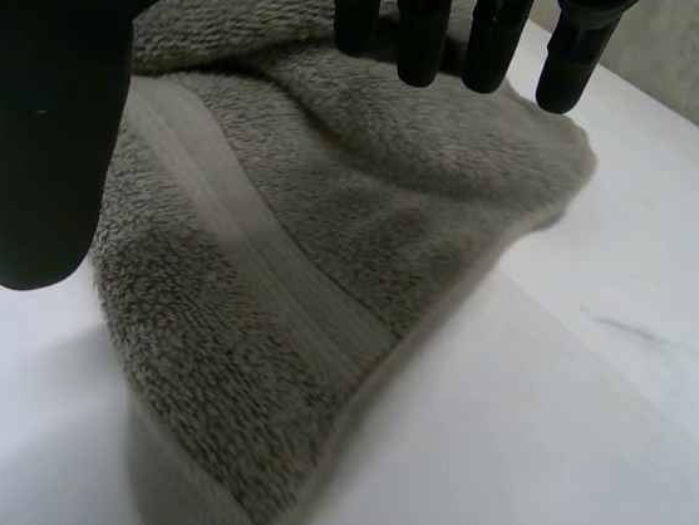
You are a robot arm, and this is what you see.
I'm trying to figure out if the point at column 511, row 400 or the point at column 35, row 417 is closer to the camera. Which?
The point at column 35, row 417.

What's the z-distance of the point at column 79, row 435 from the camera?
7.8 inches.

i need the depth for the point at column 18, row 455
7.4 inches.

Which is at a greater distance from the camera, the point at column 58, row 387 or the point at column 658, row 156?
The point at column 658, row 156.

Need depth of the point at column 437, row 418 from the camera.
9.5 inches.

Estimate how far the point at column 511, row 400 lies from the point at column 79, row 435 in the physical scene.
8.0 inches.

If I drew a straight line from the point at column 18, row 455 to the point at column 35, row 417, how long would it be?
0.6 inches.

